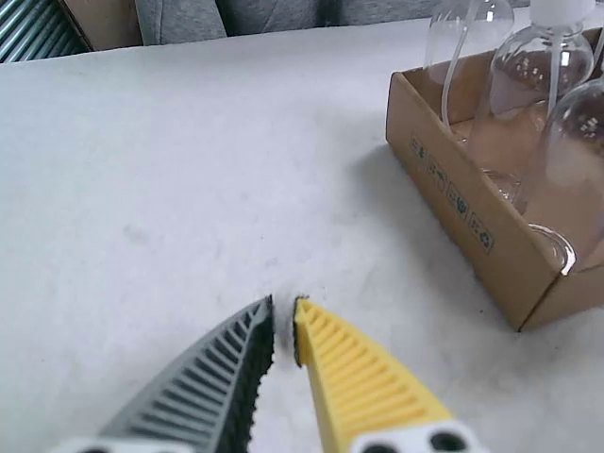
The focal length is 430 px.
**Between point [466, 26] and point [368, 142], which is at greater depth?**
point [368, 142]

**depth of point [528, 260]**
17.3cm

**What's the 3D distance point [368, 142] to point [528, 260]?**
15.2cm

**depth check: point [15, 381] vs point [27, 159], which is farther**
point [27, 159]

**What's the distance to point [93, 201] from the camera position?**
28.0cm

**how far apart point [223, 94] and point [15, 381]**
25.0cm

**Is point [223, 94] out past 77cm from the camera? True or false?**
false

